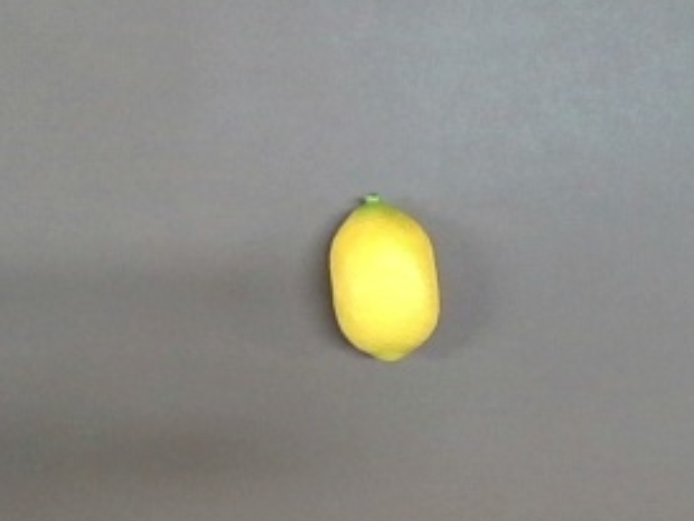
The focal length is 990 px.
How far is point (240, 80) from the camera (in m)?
0.566
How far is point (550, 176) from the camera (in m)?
0.569
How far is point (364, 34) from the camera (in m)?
0.557
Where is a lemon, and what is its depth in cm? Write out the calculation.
Location: (382, 260)
Edge pixels: (385, 202), (385, 359)
Apparent size = 359 - 202 = 157 px
Physical size ≈ 8.7 cm
Distance = focal length · physical size / apparent size = 990 · 8.7 / 157 = 54.9 cm
